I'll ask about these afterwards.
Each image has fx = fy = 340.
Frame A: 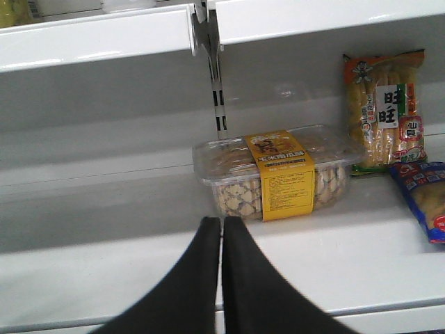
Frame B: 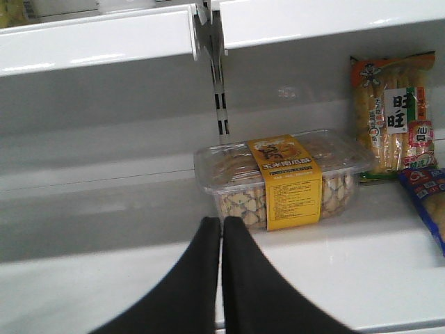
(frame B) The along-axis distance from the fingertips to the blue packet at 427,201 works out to 11.9 inches.
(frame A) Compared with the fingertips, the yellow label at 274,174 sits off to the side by 2.8 inches right.
